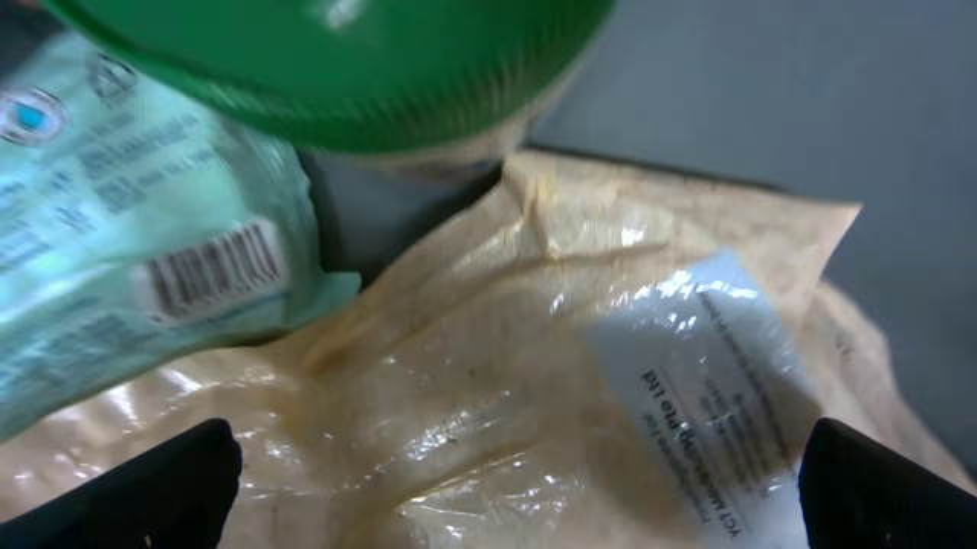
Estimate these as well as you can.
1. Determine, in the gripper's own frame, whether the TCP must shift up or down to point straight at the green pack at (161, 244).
up
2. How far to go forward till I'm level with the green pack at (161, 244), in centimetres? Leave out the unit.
2.4
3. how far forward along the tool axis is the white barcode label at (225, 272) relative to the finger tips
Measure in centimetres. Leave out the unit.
2.3
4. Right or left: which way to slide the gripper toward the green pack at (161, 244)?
left
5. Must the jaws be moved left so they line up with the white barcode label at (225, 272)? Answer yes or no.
Yes
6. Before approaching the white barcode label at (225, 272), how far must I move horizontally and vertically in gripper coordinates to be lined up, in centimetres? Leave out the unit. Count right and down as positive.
(-5.5, -2.7)
